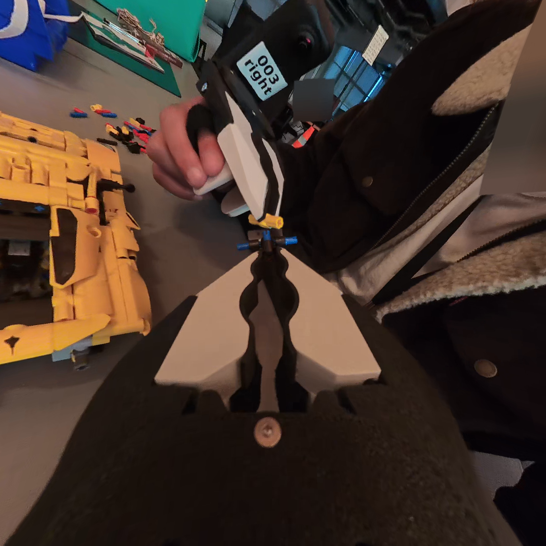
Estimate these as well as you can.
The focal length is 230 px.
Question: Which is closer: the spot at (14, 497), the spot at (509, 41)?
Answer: spot at (14, 497)

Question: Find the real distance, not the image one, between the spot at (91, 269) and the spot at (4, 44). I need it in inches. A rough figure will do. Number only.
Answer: 17

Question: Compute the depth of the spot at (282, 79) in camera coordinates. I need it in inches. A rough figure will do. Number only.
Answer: 8

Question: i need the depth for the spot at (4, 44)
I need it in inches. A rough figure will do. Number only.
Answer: 12

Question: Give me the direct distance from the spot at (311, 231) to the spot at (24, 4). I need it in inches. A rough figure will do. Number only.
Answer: 18

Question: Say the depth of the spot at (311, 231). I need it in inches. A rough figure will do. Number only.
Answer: 15

